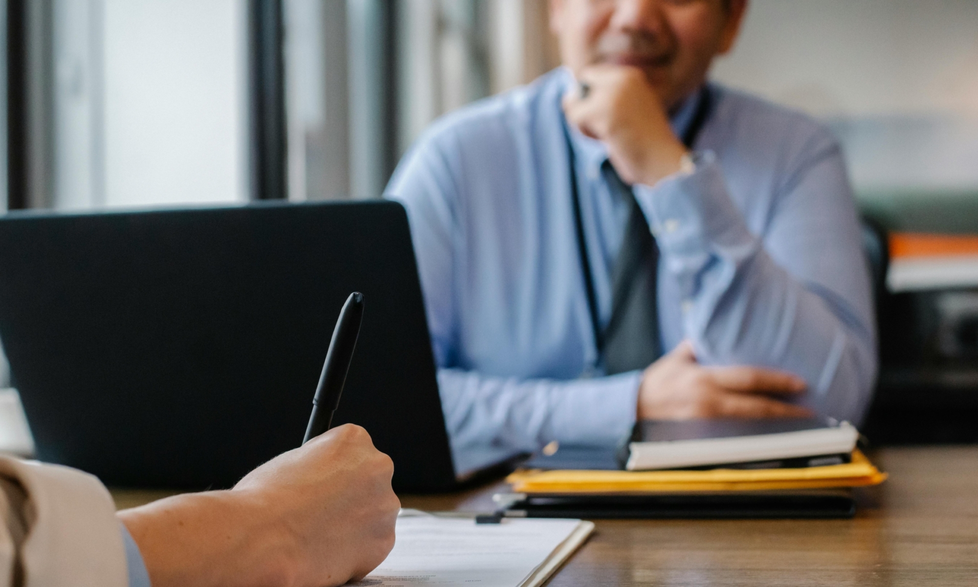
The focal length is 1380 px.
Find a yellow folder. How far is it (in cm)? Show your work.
Location: (702, 478)
Edges: (508, 481), (884, 475)
Size in pixels = √((884 − 508)² + (481 − 475)²) = 376 px
Actual size ≈ 27.9 cm
Depth = focal length × actual size / size in pixels = 1380 × 27.9 / 376 = 102.4 cm
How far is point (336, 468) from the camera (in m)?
0.857
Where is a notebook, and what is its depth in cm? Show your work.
Location: (738, 444)
Edges: (625, 446), (857, 438)
Size in pixels = √((857 − 625)² + (446 − 438)²) = 232 px
Actual size ≈ 17.6 cm
Depth = focal length × actual size / size in pixels = 1380 × 17.6 / 232 = 104.7 cm
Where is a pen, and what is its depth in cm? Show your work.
Location: (335, 366)
Edges: (308, 440), (359, 291)
Size in pixels = √((359 − 308)² + (440 − 291)²) = 157 px
Actual size ≈ 10.3 cm
Depth = focal length × actual size / size in pixels = 1380 × 10.3 / 157 = 90.5 cm
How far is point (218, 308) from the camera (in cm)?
102.2
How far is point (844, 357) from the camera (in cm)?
146.5
